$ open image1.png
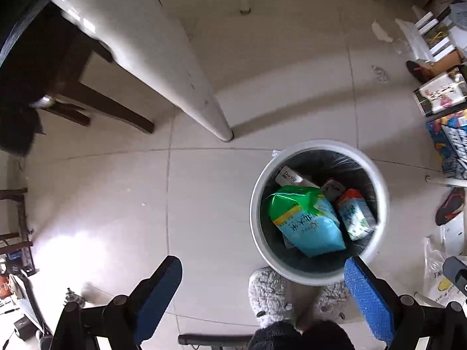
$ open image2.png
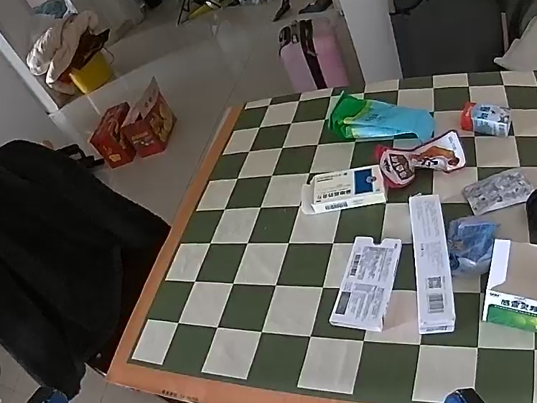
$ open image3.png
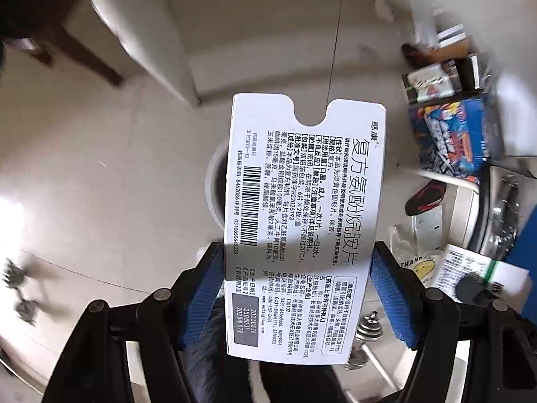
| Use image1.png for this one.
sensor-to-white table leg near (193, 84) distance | 21.7 cm |
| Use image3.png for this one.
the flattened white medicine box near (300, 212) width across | 7.3 cm |
